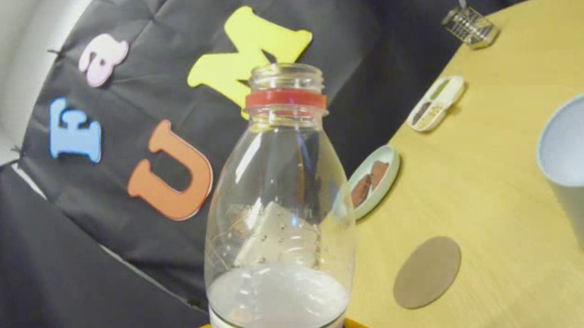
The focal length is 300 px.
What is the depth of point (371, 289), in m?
0.370
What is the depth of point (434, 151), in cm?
47.9
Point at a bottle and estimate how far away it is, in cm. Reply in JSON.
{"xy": [281, 245], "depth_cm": 9.5}
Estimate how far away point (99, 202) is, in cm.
104.9
